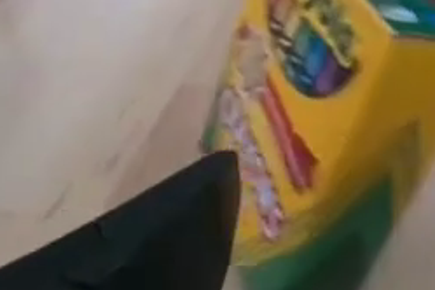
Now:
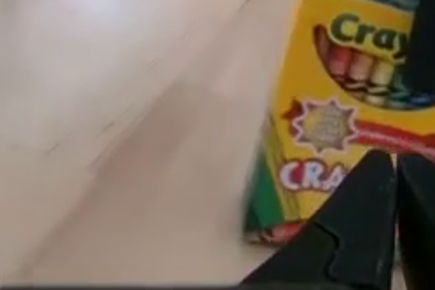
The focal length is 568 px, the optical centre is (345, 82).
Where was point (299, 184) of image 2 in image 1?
hidden
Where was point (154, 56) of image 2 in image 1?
[154, 59]
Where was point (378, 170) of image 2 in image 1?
on the gripper
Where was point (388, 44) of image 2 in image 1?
moved
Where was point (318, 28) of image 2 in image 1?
moved
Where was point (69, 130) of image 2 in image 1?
[68, 177]
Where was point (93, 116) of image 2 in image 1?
[94, 152]
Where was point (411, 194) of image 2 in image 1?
on the gripper
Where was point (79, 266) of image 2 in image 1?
out of view
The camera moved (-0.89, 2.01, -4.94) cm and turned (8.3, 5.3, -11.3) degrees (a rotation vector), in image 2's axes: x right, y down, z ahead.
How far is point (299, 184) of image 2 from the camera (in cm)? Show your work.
Same point in image 1: hidden, so can't triangulate
Depth ≈ 19.5 cm
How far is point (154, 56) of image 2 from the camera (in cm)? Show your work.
Same point in image 1: (154, 59)
Lens distortion: small
Without the rotation = (154, 59) rotated by (-8.3, -5.3, 11.3) degrees = (94, 98)
Shift in x = 94 - 154 = -60 px
Pixels from centre = 94 - 345 = -251 px
Depth = (focal length × move right - pixels from centre × move ahead) / shift = (568 × (-0.89) - (-251) × (-4.94)) / (-60) = (-505.52 - 1239.94) / (-60) = -1745.46 / (-60) = 29.1 cm
